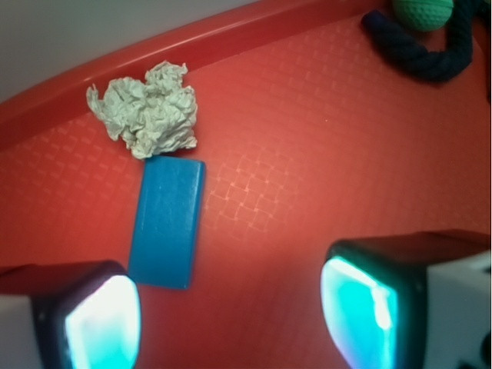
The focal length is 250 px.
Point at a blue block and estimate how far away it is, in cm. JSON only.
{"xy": [167, 221], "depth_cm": 11.9}
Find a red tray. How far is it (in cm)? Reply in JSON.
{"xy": [323, 147], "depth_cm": 14.0}
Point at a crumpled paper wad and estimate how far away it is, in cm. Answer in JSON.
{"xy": [147, 108], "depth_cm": 11.5}
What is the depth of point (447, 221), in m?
0.137
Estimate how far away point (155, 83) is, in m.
0.128
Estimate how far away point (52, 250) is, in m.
0.127
